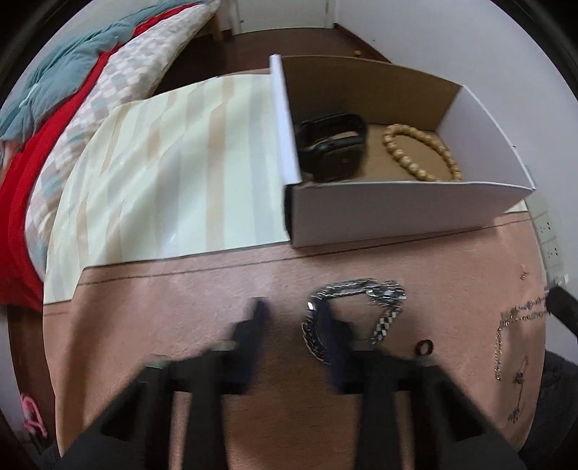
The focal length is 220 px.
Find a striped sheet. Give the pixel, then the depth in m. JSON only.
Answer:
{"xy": [173, 170], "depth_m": 0.140}

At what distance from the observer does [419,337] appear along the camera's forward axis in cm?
11.8

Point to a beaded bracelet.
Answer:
(422, 152)

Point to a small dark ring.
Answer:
(423,348)

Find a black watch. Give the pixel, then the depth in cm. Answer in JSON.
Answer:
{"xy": [330, 148], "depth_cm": 12.8}

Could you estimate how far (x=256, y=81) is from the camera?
0.646ft

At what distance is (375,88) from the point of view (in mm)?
137

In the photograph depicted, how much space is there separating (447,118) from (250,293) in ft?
0.787

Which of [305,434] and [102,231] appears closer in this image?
[305,434]

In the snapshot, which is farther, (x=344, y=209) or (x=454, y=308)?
(x=454, y=308)

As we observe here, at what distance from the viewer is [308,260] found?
13.5cm

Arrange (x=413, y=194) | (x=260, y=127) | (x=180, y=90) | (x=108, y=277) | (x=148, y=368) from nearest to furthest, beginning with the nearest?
(x=148, y=368)
(x=413, y=194)
(x=108, y=277)
(x=260, y=127)
(x=180, y=90)

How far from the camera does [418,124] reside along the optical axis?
171 mm

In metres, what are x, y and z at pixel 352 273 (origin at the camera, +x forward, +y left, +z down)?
(0.133, -0.038, 0.017)

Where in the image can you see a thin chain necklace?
[506, 321]

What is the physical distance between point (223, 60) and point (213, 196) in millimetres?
1491

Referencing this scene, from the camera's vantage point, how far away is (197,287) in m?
0.129

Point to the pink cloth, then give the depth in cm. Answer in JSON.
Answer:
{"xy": [202, 289], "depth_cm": 12.9}

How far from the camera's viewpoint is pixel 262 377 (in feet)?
0.368

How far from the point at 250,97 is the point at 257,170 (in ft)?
0.292

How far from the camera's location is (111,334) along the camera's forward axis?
111 mm

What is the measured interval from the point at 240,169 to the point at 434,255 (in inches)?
6.15

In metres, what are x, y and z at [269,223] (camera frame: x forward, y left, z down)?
(0.144, 0.014, -0.014)
